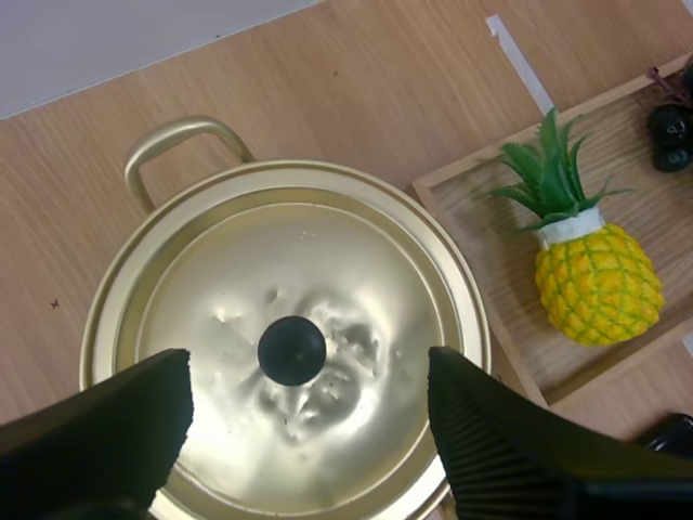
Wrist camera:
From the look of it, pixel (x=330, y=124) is 0.283 m from the camera.
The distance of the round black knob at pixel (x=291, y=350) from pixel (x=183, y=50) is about 0.225 m.
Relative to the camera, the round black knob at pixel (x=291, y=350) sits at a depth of 0.166 m.
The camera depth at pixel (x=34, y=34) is 0.267 m.
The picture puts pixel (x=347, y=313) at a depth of 0.186 m.
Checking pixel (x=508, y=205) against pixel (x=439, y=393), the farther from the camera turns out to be pixel (x=508, y=205).
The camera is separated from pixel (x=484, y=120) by 0.297 m.
